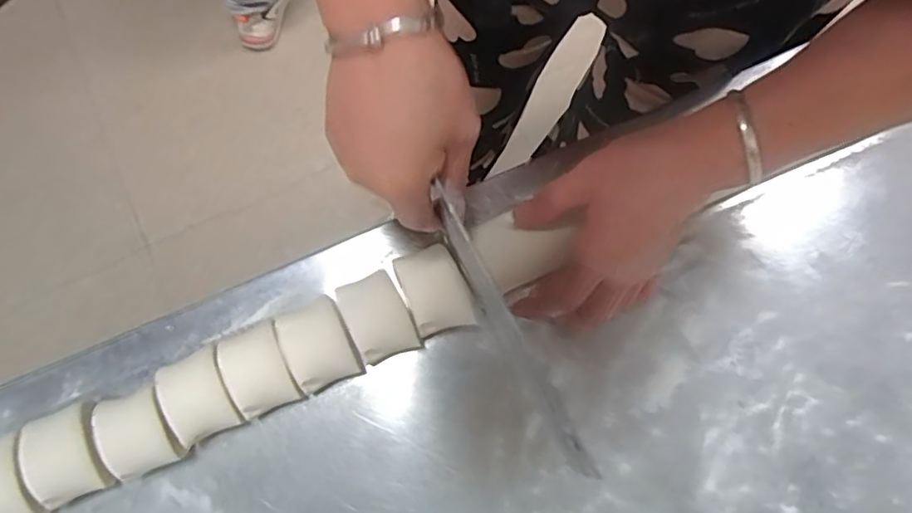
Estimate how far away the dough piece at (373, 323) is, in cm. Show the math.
Endpoints: (360, 279), (394, 355)
True span ≈ 5.6 cm
Apparent span = sqrt((394 - 360)^2 + (355 - 279)^2) = 83 px
Focal length ≈ 570 px
Distance from the camera = focal length * true span / apparent span = 570 * 5.6 / 83 = 38.5 cm
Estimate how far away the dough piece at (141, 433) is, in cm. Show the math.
Endpoints: (107, 400), (138, 476)
True span ≈ 5.4 cm
Apparent span = sqrt((138 - 107)^2 + (476 - 400)^2) = 82 px
Distance from the camera = focal length * true span / apparent span = 570 * 5.4 / 82 = 37.5 cm
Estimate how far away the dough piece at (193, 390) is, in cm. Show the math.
Endpoints: (178, 361), (214, 433)
True span ≈ 5.3 cm
Apparent span = sqrt((214 - 178)^2 + (433 - 361)^2) = 80 px
Distance from the camera = focal length * true span / apparent span = 570 * 5.3 / 80 = 37.8 cm
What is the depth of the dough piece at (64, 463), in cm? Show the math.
Endpoints: (43, 416), (72, 500)
True span ≈ 5.8 cm
Apparent span = sqrt((72 - 43)^2 + (500 - 416)^2) = 89 px
Distance from the camera = focal length * true span / apparent span = 570 * 5.8 / 89 = 37.1 cm
